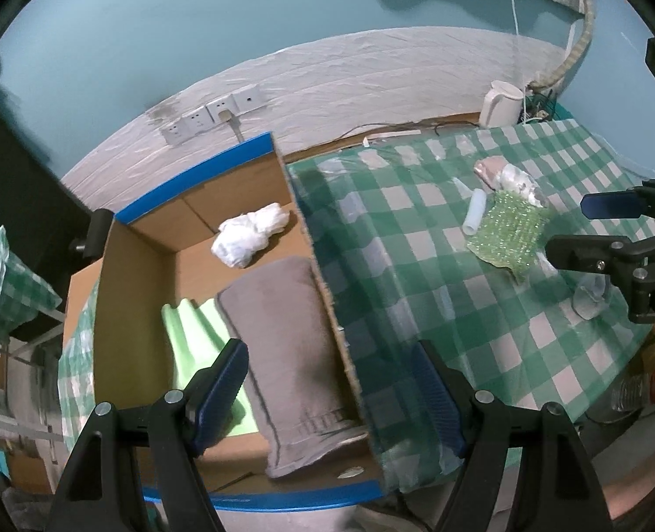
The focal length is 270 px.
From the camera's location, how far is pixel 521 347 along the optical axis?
8.27 inches

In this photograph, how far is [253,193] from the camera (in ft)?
0.98

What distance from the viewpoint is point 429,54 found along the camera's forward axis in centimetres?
61.2

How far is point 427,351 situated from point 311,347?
0.12 m

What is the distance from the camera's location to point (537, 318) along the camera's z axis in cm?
22.1

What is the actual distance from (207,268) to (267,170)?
0.472ft

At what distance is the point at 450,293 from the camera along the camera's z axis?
24.4cm

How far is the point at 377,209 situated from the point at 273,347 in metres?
0.18

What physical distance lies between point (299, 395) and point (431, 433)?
0.12m

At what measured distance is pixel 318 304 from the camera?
235 millimetres

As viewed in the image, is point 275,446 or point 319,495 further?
point 275,446

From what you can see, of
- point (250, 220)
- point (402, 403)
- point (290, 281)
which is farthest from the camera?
point (250, 220)

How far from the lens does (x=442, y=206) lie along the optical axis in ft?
0.98

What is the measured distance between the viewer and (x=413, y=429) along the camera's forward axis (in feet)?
0.63

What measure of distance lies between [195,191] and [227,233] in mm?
65

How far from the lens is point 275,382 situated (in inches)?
7.60

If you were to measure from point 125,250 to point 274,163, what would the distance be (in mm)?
209

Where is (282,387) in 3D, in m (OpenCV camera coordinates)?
(-0.034, 0.092, 0.187)

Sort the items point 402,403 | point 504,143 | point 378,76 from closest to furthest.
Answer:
point 402,403 < point 504,143 < point 378,76

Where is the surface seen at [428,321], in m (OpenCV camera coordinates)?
(0.092, 0.050, 0.229)

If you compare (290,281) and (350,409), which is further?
(290,281)

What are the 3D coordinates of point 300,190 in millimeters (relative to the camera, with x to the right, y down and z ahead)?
(-35, -97, 336)

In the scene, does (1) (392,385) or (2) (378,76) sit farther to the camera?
(2) (378,76)
